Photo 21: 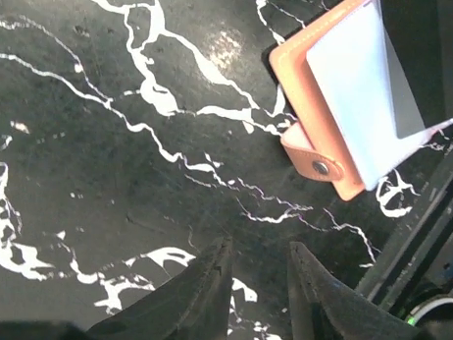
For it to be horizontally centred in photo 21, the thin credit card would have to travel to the left.
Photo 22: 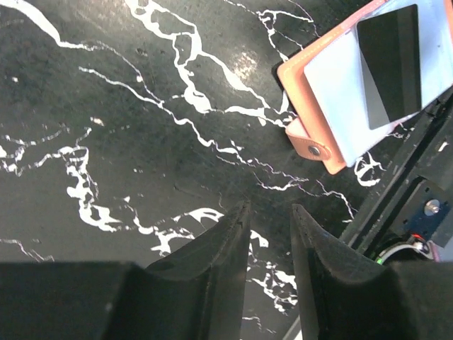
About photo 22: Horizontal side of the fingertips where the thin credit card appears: right
